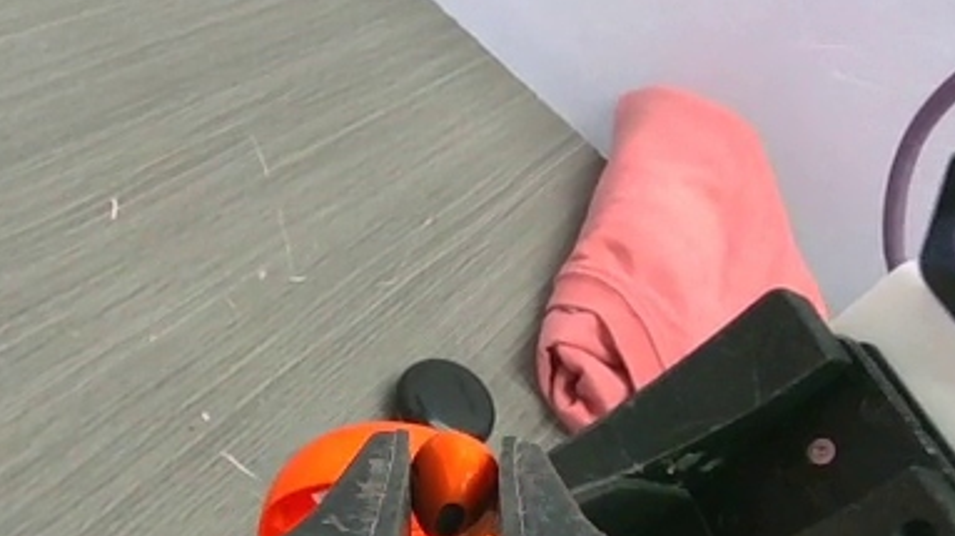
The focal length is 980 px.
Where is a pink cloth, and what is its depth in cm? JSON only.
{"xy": [689, 243], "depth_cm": 55.0}
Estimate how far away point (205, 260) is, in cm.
44.9
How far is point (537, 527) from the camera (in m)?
0.10
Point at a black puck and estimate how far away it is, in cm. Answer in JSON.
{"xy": [440, 392], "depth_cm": 44.4}
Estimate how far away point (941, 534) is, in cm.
17.5
